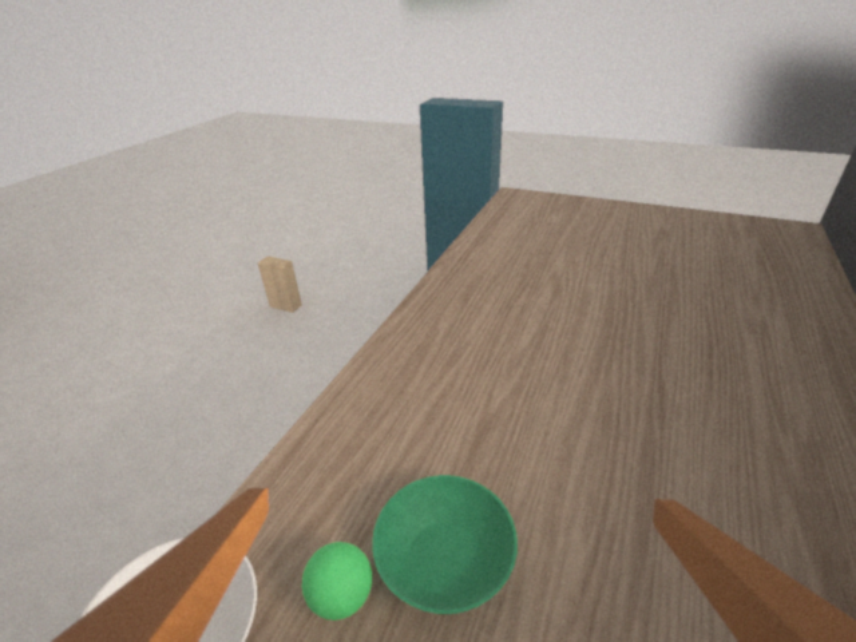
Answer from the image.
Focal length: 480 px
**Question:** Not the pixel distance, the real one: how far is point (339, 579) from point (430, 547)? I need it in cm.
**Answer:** 10.4 centimetres

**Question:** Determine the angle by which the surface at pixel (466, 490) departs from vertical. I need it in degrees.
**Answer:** 26°

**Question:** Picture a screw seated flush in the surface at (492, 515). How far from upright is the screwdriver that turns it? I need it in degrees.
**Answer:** 59°

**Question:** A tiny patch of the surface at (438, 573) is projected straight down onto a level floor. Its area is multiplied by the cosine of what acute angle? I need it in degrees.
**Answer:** 0°

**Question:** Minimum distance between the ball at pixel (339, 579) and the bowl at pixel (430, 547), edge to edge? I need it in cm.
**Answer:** 0.6 centimetres

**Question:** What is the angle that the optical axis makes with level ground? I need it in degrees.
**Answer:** 36°

